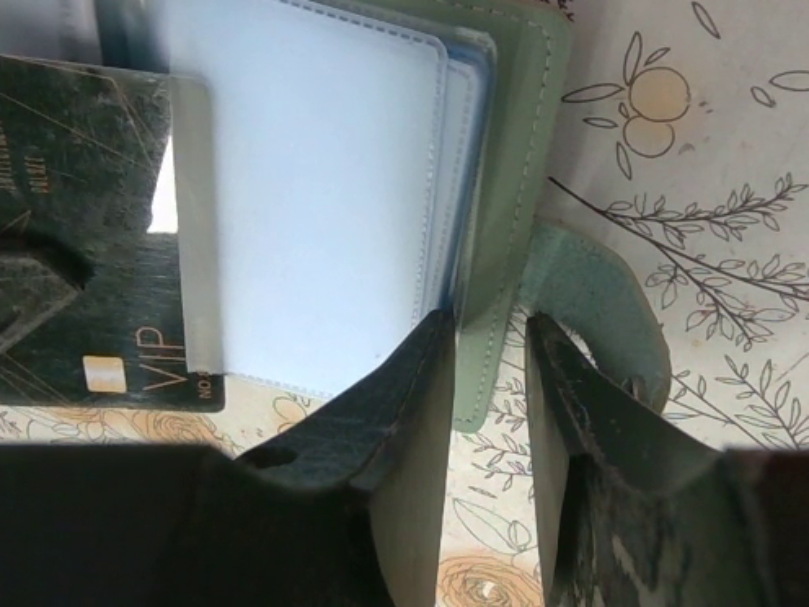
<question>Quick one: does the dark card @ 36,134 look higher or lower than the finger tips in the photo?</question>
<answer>higher</answer>
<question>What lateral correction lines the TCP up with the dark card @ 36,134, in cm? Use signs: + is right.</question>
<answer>-8.6</answer>
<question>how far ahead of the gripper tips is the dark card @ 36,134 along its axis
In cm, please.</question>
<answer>1.8</answer>
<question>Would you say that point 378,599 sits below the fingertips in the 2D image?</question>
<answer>yes</answer>
